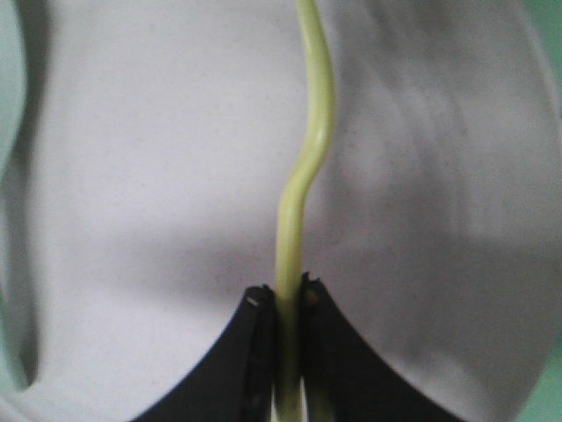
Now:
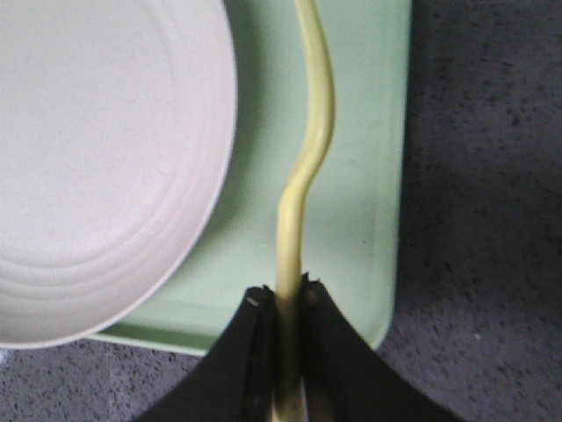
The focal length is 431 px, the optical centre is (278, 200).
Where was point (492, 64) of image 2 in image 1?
out of view
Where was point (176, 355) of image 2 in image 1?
out of view
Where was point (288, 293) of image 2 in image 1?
moved
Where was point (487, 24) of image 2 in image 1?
out of view
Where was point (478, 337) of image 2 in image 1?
out of view
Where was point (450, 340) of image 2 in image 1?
out of view
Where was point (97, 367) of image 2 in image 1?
out of view
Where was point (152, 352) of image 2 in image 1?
out of view
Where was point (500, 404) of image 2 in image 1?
out of view
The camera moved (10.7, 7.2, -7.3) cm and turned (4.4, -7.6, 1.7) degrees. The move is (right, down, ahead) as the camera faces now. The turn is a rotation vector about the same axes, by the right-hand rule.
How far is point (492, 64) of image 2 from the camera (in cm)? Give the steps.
Same point in image 1: out of view, so can't triangulate
Depth by eye ≈ 18.5 cm
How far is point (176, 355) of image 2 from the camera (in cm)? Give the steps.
Same point in image 1: out of view, so can't triangulate
Depth by eye ≈ 21.9 cm
